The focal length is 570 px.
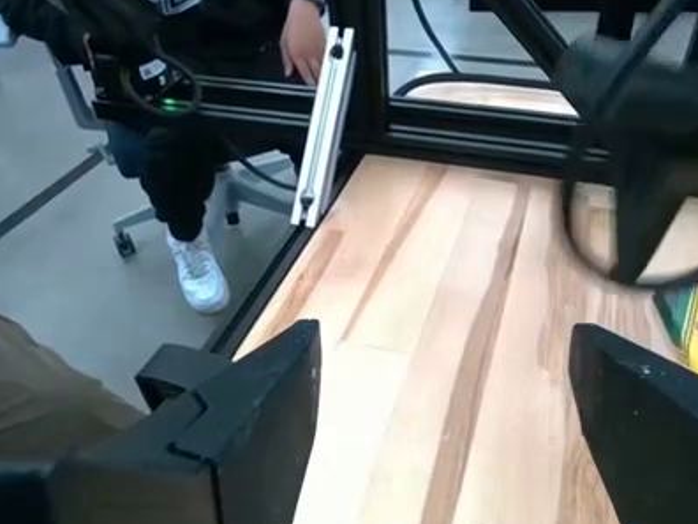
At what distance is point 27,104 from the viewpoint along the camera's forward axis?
264.9cm

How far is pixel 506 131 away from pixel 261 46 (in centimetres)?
101.0

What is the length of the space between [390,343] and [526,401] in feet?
0.272

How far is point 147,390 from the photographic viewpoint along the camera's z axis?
0.330 m

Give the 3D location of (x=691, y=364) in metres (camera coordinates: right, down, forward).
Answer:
(0.183, 0.055, 0.291)

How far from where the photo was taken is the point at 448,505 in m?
0.259

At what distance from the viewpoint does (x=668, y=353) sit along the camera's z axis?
0.309 meters

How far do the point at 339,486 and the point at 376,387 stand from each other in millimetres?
58

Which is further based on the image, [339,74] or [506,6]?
[339,74]

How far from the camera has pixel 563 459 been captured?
269 millimetres

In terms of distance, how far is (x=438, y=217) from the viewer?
0.421 meters

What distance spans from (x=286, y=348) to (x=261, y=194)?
67.78 inches

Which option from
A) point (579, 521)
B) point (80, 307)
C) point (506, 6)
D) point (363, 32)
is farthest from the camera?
point (80, 307)

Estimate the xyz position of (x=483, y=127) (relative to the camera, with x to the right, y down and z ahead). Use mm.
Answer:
(119, -117, 490)

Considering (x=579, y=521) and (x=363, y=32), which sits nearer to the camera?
(x=579, y=521)

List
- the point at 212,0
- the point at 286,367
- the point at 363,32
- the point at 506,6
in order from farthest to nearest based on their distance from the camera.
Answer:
the point at 212,0 → the point at 363,32 → the point at 506,6 → the point at 286,367

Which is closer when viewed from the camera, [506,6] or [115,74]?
[506,6]

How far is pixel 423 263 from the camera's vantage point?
383 millimetres

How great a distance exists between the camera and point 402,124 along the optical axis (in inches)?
19.81

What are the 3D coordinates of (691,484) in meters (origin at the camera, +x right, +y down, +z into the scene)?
(0.042, 0.027, 0.067)

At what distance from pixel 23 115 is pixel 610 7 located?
8.473 ft

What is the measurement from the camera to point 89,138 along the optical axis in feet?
7.727

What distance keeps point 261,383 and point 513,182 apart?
0.402 m
